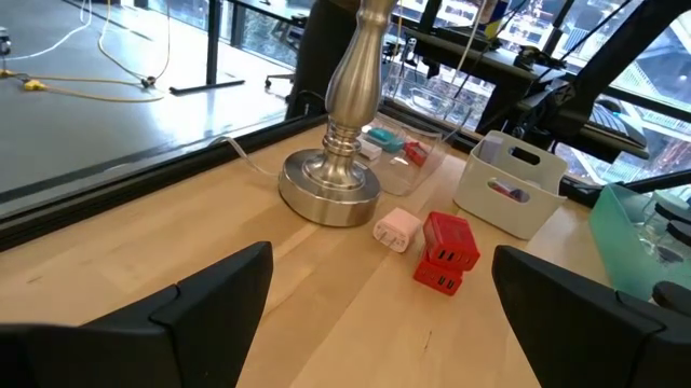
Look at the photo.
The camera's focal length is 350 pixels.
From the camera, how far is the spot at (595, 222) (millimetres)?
586
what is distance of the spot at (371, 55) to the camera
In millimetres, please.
352
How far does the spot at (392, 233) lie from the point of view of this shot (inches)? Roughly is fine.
16
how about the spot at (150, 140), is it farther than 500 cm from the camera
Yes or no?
No
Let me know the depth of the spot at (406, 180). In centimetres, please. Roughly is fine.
55
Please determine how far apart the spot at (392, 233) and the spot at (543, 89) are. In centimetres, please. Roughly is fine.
91
